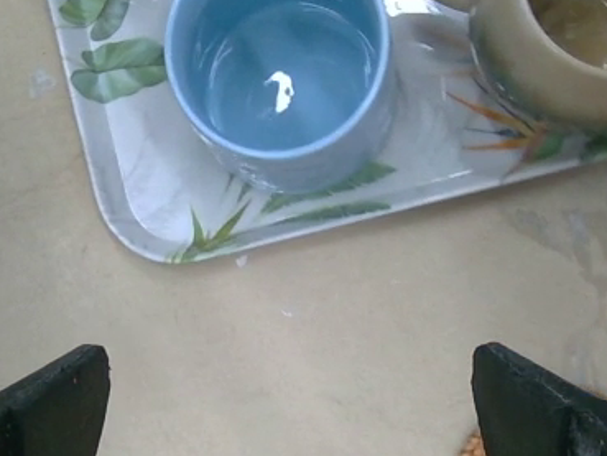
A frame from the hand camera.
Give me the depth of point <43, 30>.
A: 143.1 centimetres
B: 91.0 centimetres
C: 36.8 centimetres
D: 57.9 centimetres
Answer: C: 36.8 centimetres
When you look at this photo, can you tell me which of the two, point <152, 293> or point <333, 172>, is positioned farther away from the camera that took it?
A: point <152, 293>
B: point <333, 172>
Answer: A: point <152, 293>
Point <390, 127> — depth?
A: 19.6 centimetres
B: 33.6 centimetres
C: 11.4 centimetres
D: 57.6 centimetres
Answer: B: 33.6 centimetres
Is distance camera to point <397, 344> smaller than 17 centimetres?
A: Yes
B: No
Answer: B: No
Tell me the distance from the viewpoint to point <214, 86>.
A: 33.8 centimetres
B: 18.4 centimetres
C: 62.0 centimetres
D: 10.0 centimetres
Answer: A: 33.8 centimetres
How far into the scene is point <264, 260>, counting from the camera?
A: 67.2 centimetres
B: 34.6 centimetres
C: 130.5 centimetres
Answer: B: 34.6 centimetres
